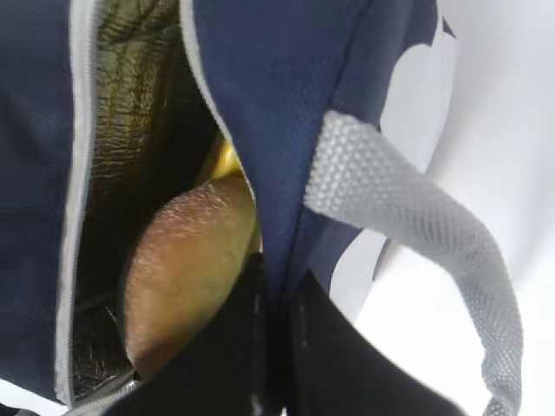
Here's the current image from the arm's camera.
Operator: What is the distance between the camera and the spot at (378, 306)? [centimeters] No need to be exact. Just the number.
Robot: 30
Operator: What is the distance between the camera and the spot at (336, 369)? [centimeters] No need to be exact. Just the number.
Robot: 7
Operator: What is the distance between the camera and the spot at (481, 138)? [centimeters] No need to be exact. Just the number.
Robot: 28
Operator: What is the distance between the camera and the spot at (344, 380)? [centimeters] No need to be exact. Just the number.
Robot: 6
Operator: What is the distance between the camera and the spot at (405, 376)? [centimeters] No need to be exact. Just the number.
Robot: 7
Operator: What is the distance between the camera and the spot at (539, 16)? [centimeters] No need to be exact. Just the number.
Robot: 28
